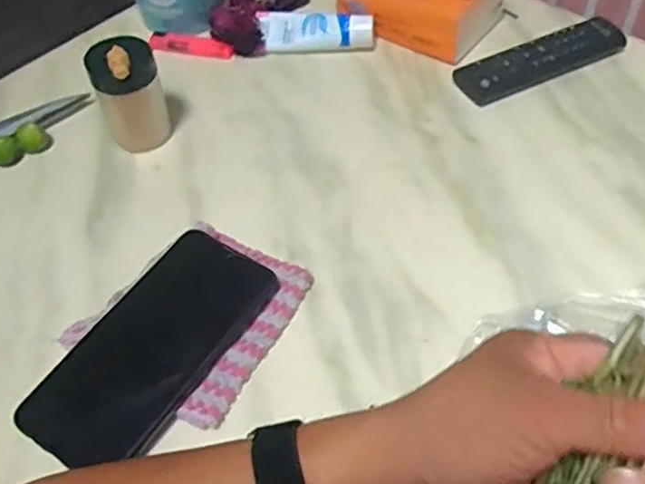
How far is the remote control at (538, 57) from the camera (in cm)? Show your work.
Edge pixels: (461, 91), (621, 30)
Physical size parallel to the image plane ≈ 15.5 cm
Size in pixels = √((621 − 461)² + (91 − 30)²) = 171 px
Focal length ≈ 640 px
Depth = focal length × physical size / size in pixels = 640 × 15.5 / 171 = 58.0 cm
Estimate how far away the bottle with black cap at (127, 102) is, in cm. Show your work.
Edge pixels: (110, 38), (151, 151)
Physical size parallel to the image plane ≈ 9.6 cm
Size in pixels = √((151 − 110)² + (151 − 38)²) = 120 px
Depth = focal length × physical size / size in pixels = 640 × 9.6 / 120 = 51.2 cm
